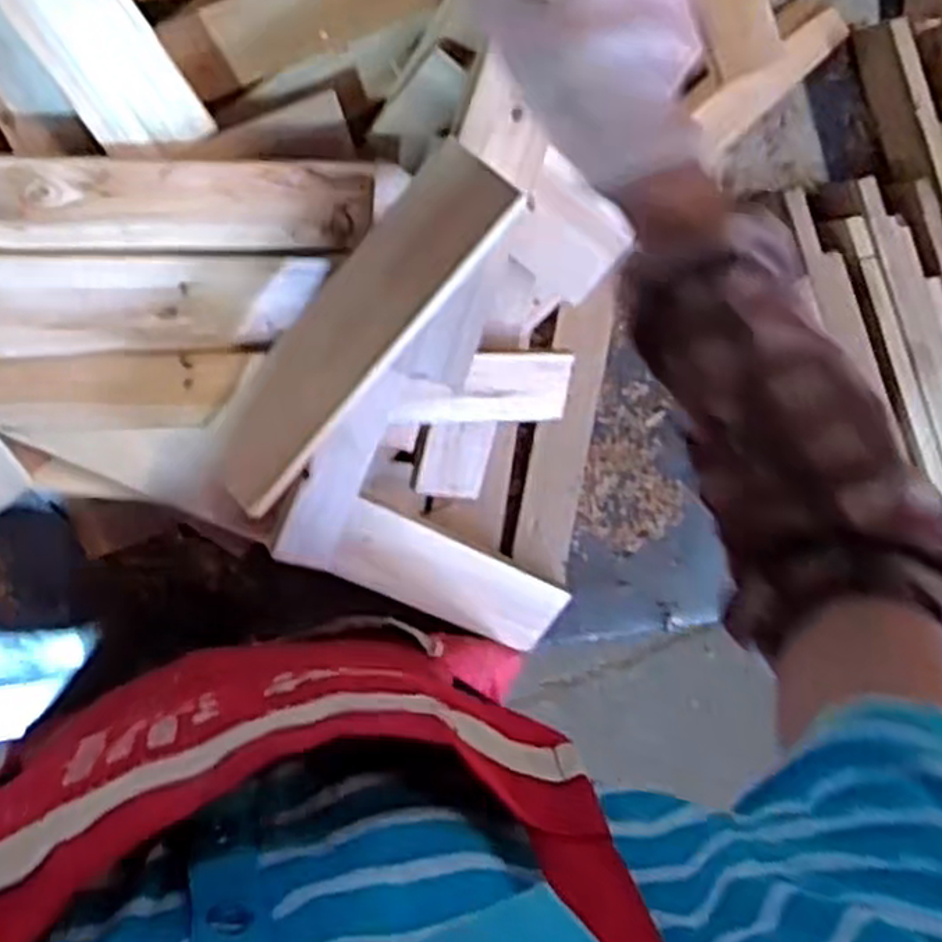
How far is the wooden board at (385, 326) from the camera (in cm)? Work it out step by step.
Edges: (495, 172), (226, 489)
Physical size ≈ 24.3 cm
Size in the image = √((495 - 226)² + (489 - 172)²) = 416 px
Focal length ≈ 970 px
Depth = focal length × physical size / size in the image = 970 × 24.3 / 416 = 56.7 cm
